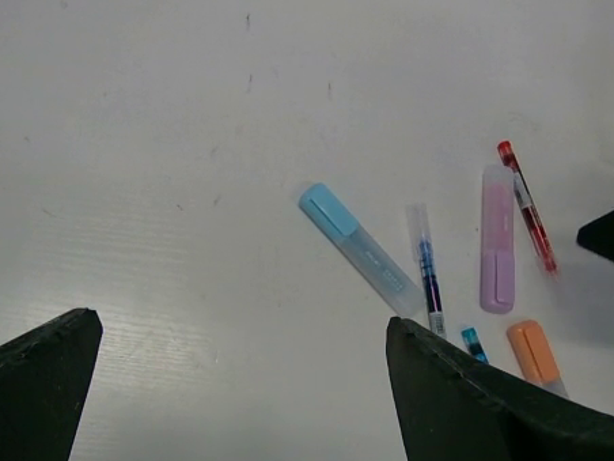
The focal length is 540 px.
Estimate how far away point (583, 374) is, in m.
0.402
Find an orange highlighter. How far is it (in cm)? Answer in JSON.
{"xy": [527, 339], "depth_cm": 38.8}
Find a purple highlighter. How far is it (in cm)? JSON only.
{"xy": [497, 193], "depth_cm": 41.9}
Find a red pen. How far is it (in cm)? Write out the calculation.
Location: (525, 200)
Opposite edges: (502, 141), (553, 275)
Span in the image = sqrt((553 - 502)^2 + (275 - 141)^2) = 143 px
Real span ≈ 11.5 cm
Distance from the camera = focal length * real span / span in the image = 540 * 11.5 / 143 = 43.4 cm
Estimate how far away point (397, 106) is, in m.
0.430
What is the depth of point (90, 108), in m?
0.386
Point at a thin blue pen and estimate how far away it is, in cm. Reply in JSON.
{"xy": [419, 223], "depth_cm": 40.8}
